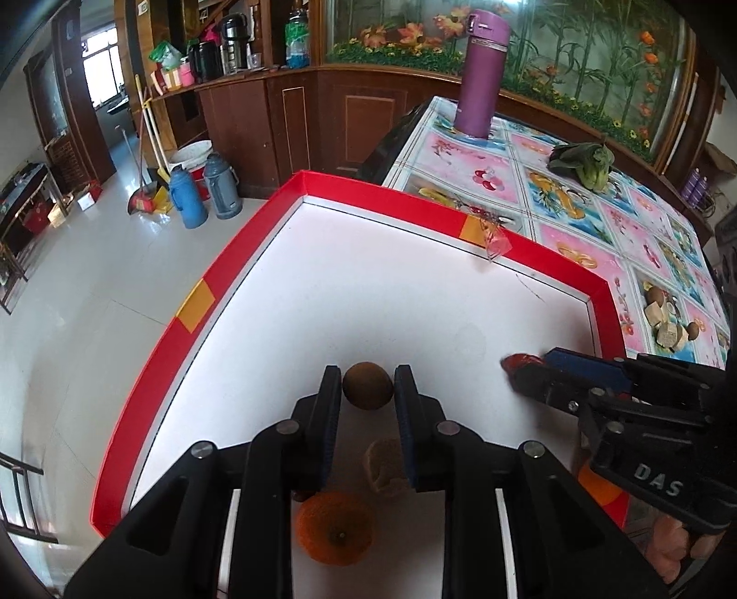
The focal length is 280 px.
Q: Is the red-rimmed tray at (194,308) further away from the camera than the tall purple flask at (482,73)?
A: Nope
Q: Estimate the camera's range to point (150,253). Measure in inches.
A: 47.9in
Q: the depth at the round brown fruit at (368,391), in inches?
A: 4.6in
Q: So how far away from us is point (333,220) in this picture, in inches?
A: 7.9in
Q: Which object lies further away from the lens, point (394,443) or point (221,123)?
A: Point (221,123)
Q: If you stretched a string from point (333,220) straight to the round brown fruit at (368,391), how long would it be, in inches?
A: 5.1in
Q: What's the z-distance of point (358,377) from the camera, in inches?
A: 4.7in
Q: Quick one: point (200,381) or point (243,173), which is farther out from the camera?
A: Point (243,173)
